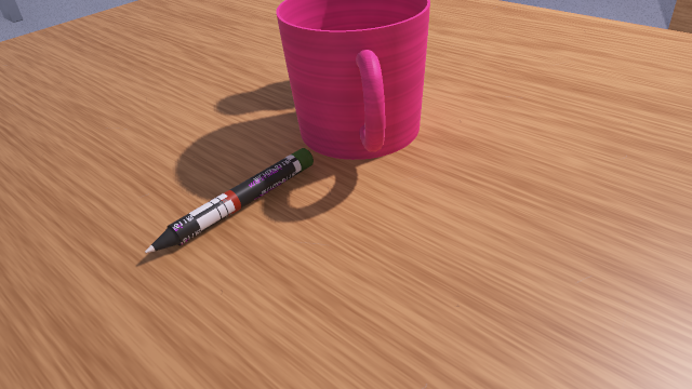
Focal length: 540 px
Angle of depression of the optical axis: 36 deg
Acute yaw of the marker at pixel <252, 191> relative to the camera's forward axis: 46 deg
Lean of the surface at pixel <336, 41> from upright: 3 deg
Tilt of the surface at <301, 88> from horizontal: 86 deg
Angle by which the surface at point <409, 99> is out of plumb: 4 deg
